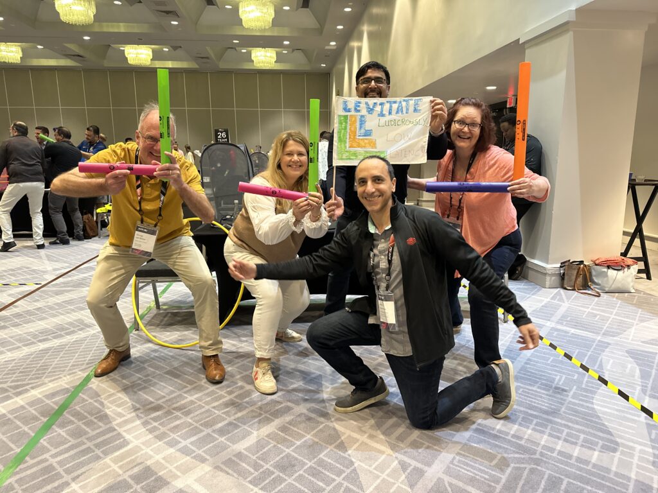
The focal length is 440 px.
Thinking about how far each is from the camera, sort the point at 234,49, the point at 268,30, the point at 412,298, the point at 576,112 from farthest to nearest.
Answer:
the point at 234,49 → the point at 268,30 → the point at 576,112 → the point at 412,298

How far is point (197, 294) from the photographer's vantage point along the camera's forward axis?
2.54m

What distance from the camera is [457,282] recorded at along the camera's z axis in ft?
8.61

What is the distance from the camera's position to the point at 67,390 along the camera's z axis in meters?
2.36

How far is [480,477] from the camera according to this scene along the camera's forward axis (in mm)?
1683

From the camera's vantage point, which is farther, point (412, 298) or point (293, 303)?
point (293, 303)

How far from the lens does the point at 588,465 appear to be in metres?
1.75

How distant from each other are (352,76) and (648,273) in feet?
27.5

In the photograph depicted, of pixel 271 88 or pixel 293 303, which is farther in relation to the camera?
pixel 271 88

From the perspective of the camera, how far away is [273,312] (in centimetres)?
244

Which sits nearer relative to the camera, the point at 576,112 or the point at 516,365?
the point at 516,365

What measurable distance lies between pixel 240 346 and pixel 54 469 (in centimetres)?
132

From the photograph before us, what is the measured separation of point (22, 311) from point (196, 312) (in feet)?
6.75

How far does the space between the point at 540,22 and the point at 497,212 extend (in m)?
3.00

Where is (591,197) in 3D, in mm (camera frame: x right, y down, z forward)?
(2567, -481, 4273)

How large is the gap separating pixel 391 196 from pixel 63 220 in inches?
251

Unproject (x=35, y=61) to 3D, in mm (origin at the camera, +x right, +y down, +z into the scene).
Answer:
(-9445, -5948, 14070)

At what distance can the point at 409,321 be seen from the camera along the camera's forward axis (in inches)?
72.6

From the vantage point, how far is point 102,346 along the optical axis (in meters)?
2.95

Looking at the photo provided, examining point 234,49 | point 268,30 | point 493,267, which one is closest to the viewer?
point 493,267

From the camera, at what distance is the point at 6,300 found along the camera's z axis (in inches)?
155

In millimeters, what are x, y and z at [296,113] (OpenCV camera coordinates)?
(-1177, -4837, 15852)

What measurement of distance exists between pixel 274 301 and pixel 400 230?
924 mm
